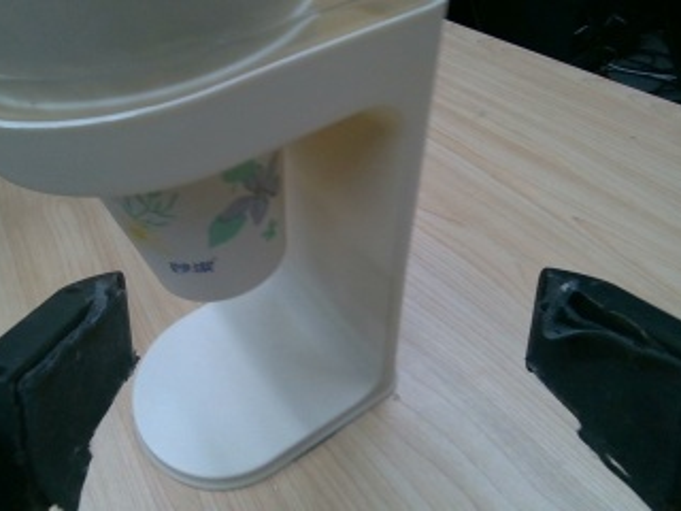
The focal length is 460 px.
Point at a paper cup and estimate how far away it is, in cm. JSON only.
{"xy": [205, 228], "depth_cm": 13.2}
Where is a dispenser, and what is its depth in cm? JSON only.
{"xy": [226, 113], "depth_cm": 9.0}
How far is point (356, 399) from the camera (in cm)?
22.4
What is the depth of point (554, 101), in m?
0.403
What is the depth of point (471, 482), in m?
0.206
